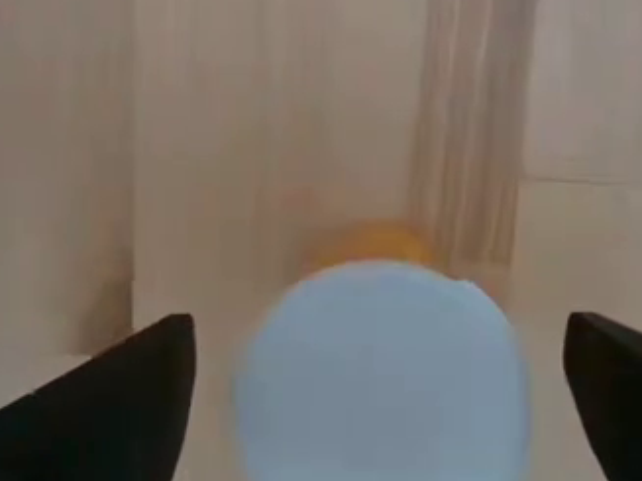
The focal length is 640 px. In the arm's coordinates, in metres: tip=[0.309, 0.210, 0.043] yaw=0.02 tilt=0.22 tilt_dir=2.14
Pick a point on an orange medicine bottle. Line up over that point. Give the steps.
Orange medicine bottle: pixel (377, 401)
Spot straight below the gripper: (377, 337)
Gap right in the image ≈ 0.000 m
Gap up in the image ≈ -0.003 m
Image right, in the arm's axes = (cos(yaw), sin(yaw)) = (cos(0.02), sin(0.02)) = (1.000, 0.020)
Image up, in the arm's axes = (-sin(yaw), cos(yaw)) = (-0.020, 1.000)
Move = gap right · image right + gap up · image up = 0.000 · (1.000, 0.020) + (-0.003) · (-0.020, 1.000) = (0.000, -0.003) m
Target = tip + move = (0.309, 0.210) + (0.000, -0.003) = (0.309, 0.207) m
Length of the move = √(0.000² + (-0.003)²) = 0.003 m
Already lined up (within 0.02 m)? 0.003 < 0.02, so yes
